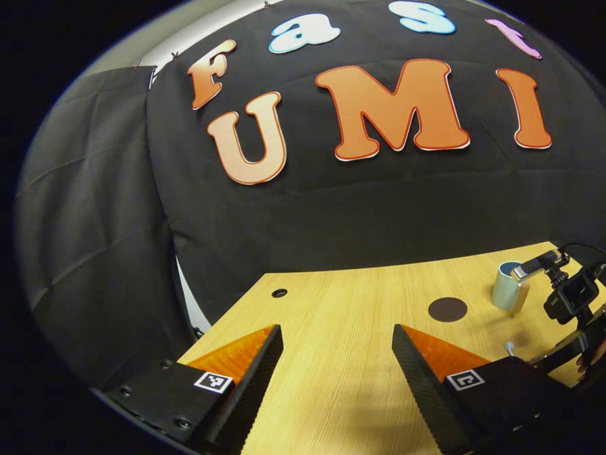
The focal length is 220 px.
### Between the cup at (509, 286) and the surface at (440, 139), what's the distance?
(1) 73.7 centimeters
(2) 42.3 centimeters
2

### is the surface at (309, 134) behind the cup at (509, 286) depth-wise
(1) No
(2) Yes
2

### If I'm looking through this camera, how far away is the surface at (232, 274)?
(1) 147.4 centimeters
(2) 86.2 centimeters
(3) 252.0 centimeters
2

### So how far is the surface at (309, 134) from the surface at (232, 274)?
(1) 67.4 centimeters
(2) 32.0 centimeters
1

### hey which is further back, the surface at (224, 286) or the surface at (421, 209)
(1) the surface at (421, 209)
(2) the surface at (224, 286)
2

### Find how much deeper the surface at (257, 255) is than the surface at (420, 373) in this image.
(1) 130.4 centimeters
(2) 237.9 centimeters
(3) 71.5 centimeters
3

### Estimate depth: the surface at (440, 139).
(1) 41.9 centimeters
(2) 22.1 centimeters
1

